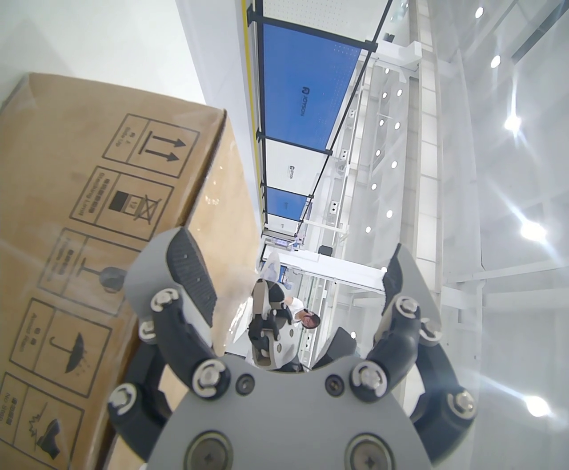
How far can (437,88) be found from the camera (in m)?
5.191

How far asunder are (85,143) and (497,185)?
5.431m

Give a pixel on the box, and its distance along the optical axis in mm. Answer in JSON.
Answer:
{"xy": [89, 199], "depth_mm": 105}

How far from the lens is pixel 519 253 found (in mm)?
3251

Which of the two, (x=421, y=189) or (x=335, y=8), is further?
(x=421, y=189)

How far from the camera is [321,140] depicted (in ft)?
9.595

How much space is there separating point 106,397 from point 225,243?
0.114 meters

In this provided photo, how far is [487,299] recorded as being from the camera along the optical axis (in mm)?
3694

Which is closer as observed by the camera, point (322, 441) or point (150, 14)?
point (322, 441)

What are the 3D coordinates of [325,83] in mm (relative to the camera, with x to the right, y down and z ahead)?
(375, -1584, 2164)

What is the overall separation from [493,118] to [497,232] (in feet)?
7.352

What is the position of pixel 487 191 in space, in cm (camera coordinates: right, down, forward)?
(380.7, -83.4, 387.2)

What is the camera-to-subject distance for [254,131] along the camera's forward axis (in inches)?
114.52

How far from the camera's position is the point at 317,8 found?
1.599 metres

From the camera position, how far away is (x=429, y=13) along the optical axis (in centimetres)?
557.0

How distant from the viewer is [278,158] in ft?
11.148

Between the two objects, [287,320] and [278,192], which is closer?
[287,320]

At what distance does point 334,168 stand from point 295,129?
13.720 ft
